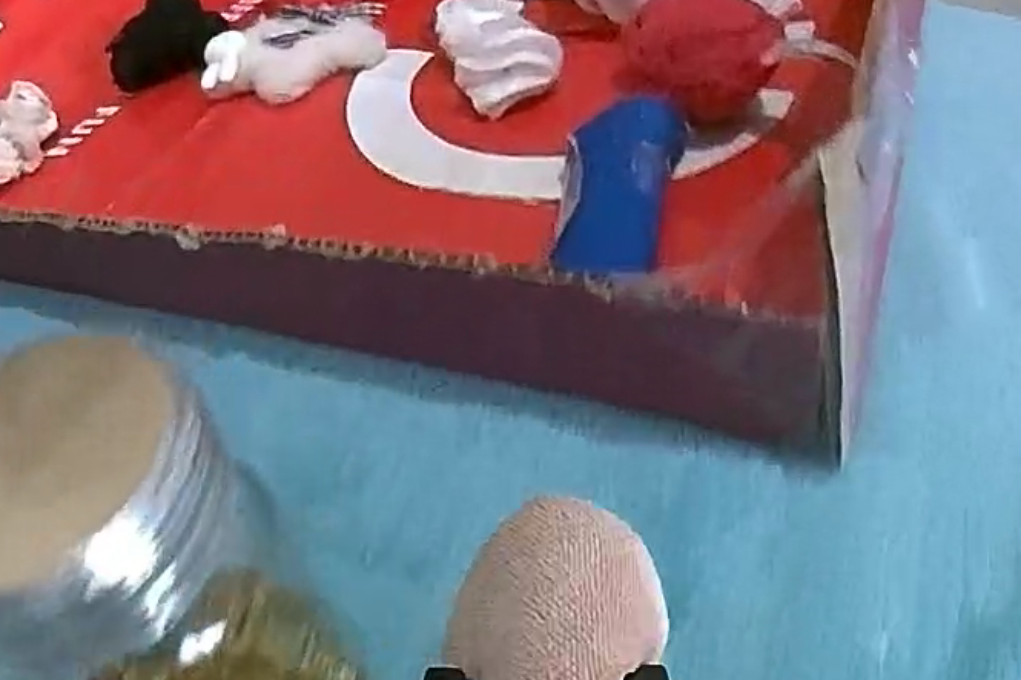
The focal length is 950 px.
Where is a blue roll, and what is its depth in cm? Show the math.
Position in the image: (622, 184)
Endpoints: (568, 176), (665, 196)
Span in the image = √((665 − 568)² + (196 − 176)²) = 99 px
Real span ≈ 2.3 cm
Distance = focal length × real span / span in the image = 950 × 2.3 / 99 = 22.1 cm
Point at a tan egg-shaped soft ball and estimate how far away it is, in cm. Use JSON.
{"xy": [556, 657], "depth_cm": 11.4}
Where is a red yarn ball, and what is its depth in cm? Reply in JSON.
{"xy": [707, 48], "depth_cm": 21.7}
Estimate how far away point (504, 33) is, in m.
0.257
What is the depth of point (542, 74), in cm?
25.2
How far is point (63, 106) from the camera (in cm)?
31.8
